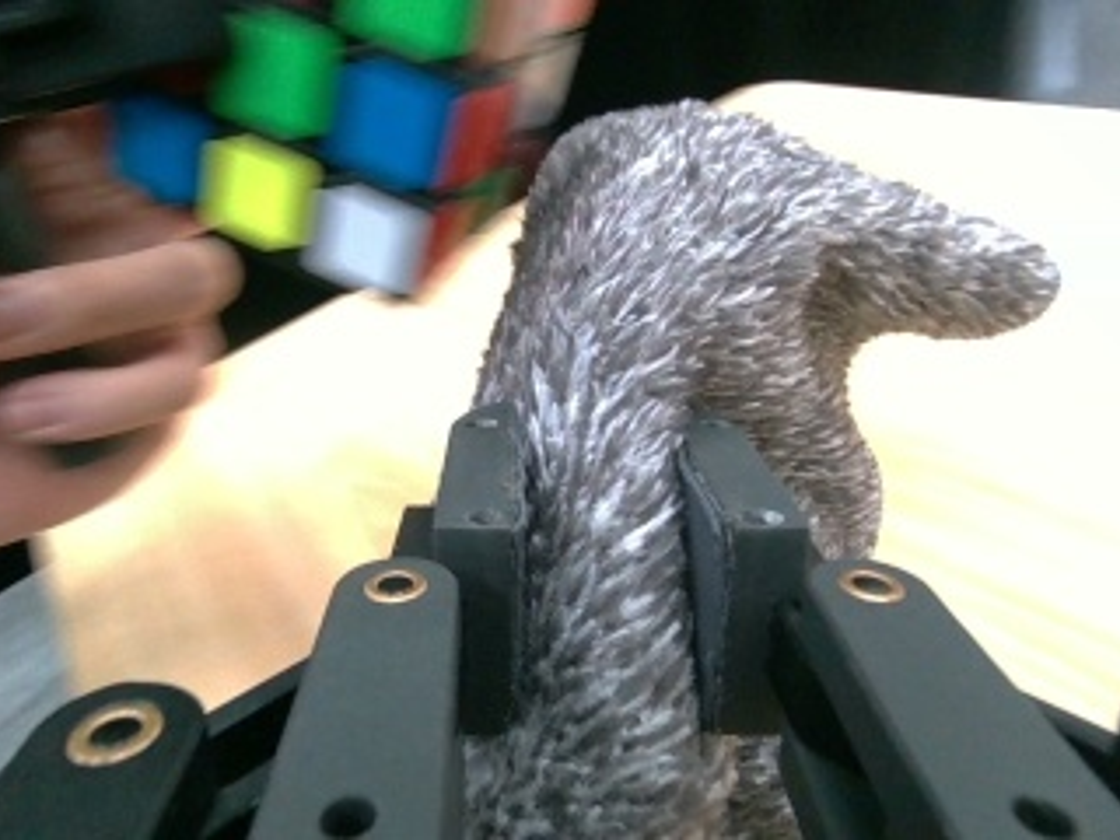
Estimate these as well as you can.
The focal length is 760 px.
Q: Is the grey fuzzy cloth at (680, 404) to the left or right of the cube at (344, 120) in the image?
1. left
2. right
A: 2
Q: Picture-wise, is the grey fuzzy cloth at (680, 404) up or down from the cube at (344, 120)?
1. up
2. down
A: 2
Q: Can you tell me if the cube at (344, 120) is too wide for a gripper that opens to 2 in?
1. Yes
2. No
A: 2
